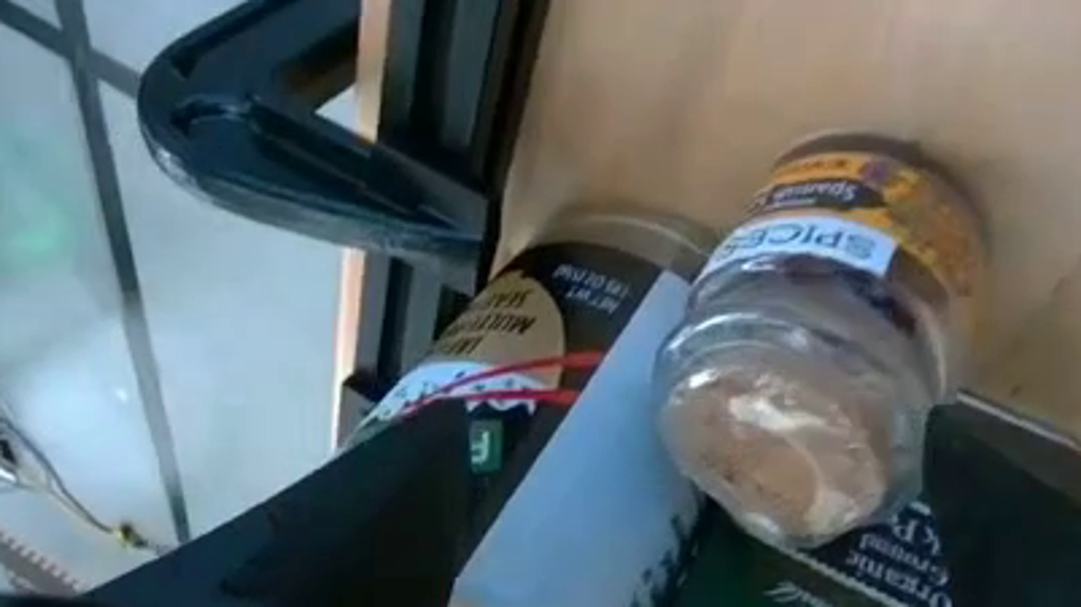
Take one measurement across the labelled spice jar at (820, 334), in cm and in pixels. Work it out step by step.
Real span ~ 3.8 cm
Endpoints: (701, 275), (947, 398)
Span in pixels = sqrt((947 - 701)**2 + (398 - 275)**2) = 275 px
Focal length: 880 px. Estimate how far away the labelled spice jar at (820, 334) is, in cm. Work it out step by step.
Depth = focal length * real span / span in pixels = 880 * 3.8 / 275 = 12.2 cm
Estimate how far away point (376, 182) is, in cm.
16.5
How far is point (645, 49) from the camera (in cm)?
15.1
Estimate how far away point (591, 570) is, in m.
0.125
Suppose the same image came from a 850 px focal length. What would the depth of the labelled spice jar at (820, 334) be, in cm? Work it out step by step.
Depth = focal length * real span / span in pixels = 850 * 3.8 / 275 = 11.7 cm
